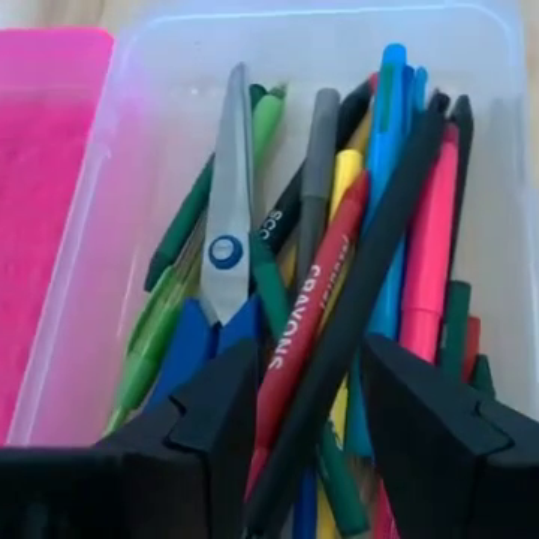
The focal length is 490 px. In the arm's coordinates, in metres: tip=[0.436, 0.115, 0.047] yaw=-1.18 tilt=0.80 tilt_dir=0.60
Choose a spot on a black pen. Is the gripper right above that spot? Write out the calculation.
Black pen: at (399, 225)
Where the gripper would land: (318, 373)
Gap right in the picture ≈ 0.024 m
Gap up in the picture ≈ 0.041 m
Picture right, in the arm's axes = (cos(yaw), sin(yaw)) = (cos(-1.18), sin(-1.18)) = (0.381, -0.925)
Picture up, in the arm's axes = (-sin(yaw), cos(yaw)) = (0.925, 0.381)
Move = gap right × picture right + gap up × picture up = 0.024 × (0.381, -0.925) + 0.041 × (0.925, 0.381) = (0.047, -0.007) m
Target = tip + move = (0.436, 0.115) + (0.047, -0.007) = (0.483, 0.108) m
Distance to move = √(0.047² + (-0.007)²) = 0.048 m
Lined up (within 0.02 m)? 0.048 ≥ 0.02, so no
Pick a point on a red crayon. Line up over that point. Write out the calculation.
Red crayon: at (300, 324)
Where the gripper would land: (318, 373)
Gap right in the picture ≈ -0.005 m
Gap up in the picture ≈ 0.013 m
Picture right, in the arm's axes = (cos(yaw), sin(yaw)) = (cos(-1.18), sin(-1.18)) = (0.381, -0.925)
Picture up, in the arm's axes = (-sin(yaw), cos(yaw)) = (0.925, 0.381)
Move = gap right × picture right + gap up × picture up = -0.005 × (0.381, -0.925) + 0.013 × (0.925, 0.381) = (0.010, 0.010) m
Target = tip + move = (0.436, 0.115) + (0.010, 0.010) = (0.446, 0.125) m
Distance to move = √(0.010² + 0.010²) = 0.014 m
Lined up before the move (within 0.02 m)? 0.014 < 0.02, so yes
